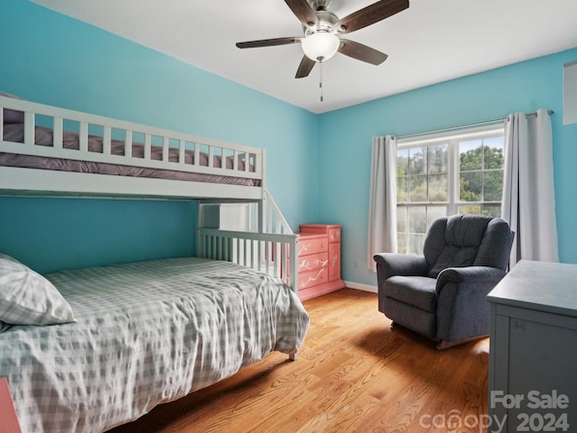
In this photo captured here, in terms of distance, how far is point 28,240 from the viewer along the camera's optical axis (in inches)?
79.7

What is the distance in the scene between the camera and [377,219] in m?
3.63

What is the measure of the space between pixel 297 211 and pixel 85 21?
113 inches

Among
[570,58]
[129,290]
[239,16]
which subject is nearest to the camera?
[129,290]

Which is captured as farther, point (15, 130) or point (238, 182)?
point (238, 182)

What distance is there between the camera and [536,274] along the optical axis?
1396 mm

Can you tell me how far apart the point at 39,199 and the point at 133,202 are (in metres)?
0.64

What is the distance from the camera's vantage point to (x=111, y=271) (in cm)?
208

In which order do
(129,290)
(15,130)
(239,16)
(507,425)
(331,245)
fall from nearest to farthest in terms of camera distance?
(507,425) < (15,130) < (129,290) < (239,16) < (331,245)

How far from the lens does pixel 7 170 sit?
1.23 meters

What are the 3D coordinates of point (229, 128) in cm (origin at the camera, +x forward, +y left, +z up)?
(325, 64, 96)

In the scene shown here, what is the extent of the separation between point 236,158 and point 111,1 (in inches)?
52.7

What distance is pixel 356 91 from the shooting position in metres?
3.52

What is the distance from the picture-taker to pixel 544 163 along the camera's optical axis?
105 inches

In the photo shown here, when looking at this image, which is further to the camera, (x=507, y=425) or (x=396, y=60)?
(x=396, y=60)

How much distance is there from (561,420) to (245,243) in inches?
76.1

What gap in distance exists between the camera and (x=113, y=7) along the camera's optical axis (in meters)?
2.06

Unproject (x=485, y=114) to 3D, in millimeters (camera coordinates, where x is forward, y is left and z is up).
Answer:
(3053, -1967, 1017)

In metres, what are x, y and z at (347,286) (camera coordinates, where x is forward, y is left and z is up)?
(4.05, -0.78, -0.93)

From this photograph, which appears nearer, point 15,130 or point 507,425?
point 507,425

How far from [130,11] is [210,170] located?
132 cm

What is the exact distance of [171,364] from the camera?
4.40 feet

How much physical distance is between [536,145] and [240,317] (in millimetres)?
2926
